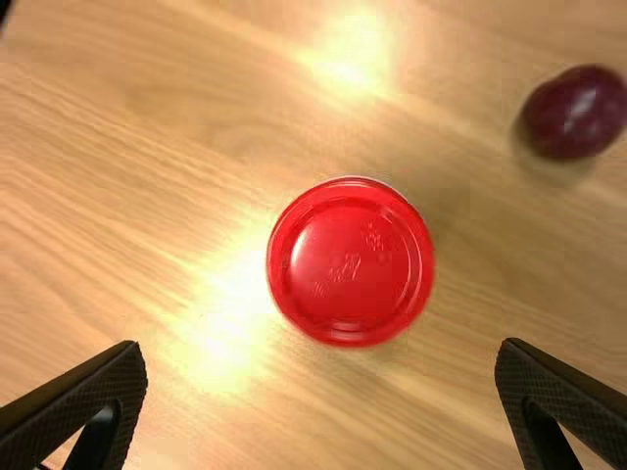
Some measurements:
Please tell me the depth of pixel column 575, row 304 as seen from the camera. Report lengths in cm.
23.6 cm.
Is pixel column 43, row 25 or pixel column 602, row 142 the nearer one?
Pixel column 602, row 142.
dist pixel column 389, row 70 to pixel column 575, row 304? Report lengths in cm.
18.7 cm.
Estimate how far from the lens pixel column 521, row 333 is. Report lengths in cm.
23.9 cm.
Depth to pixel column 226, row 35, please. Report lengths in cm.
25.5 cm.
